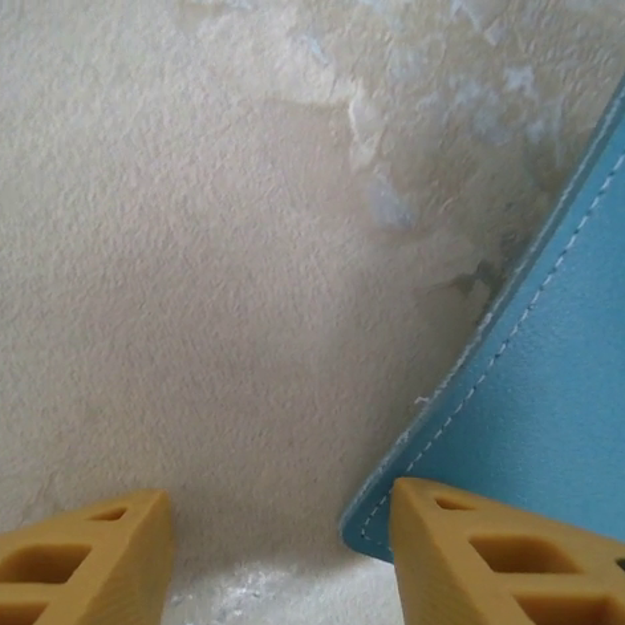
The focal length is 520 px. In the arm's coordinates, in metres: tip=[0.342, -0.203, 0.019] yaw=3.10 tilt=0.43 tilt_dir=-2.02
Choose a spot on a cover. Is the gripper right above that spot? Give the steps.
Cover: at (609, 358)
Going straight down, the gripper lands at: (272, 495)
Gap right in the image ≈ 0.054 m
Gap up in the image ≈ 0.027 m
Image right, in the arm's axes = (cos(yaw), sin(yaw)) = (cos(3.10), sin(3.10)) = (-0.999, 0.042)
Image up, in the arm's axes = (-sin(yaw), cos(yaw)) = (-0.042, -0.999)
Move = gap right × image right + gap up × image up = 0.054 × (-0.999, 0.042) + 0.027 × (-0.042, -0.999) = (-0.055, -0.025) m
New position = tip + move = (0.342, -0.203) + (-0.055, -0.025) = (0.287, -0.228) m
Distance to move = √((-0.055)² + (-0.025)²) = 0.060 m
Lined up (within 0.02 m)? 0.060 ≥ 0.02, so no
